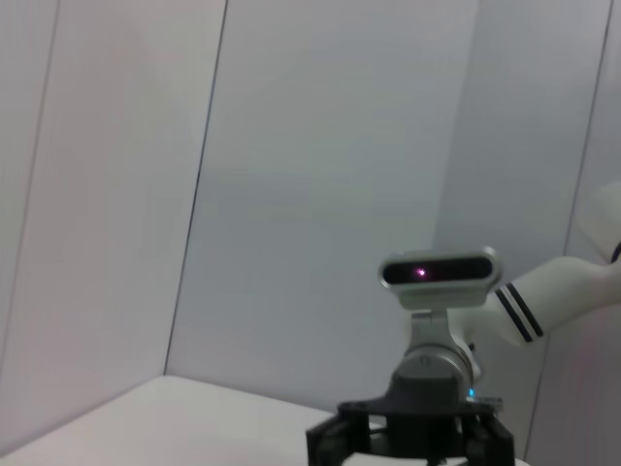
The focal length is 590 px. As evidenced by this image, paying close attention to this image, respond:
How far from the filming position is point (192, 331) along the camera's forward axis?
90.4 cm

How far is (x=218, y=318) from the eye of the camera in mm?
899

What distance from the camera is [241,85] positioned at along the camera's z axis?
0.877 metres

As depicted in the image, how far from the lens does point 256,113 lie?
2.873 ft

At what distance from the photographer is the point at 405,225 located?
0.853m

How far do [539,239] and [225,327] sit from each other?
1.550ft

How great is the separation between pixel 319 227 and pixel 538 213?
1.007 ft

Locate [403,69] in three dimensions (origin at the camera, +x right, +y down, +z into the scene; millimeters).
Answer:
(141, -236, 842)

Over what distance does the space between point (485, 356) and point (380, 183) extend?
0.962 ft

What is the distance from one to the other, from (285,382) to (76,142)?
0.475 metres

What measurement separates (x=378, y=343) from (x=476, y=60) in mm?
425

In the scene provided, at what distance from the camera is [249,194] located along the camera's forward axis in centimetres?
88.3

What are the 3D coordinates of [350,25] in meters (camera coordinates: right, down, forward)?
(0.067, -0.300, 0.849)

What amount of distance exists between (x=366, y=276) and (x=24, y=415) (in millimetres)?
472

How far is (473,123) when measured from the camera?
0.840 m

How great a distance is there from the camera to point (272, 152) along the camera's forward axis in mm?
875

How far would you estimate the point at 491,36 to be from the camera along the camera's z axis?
831mm

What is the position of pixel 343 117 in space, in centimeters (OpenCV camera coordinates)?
(5.8, -17.1, 85.7)
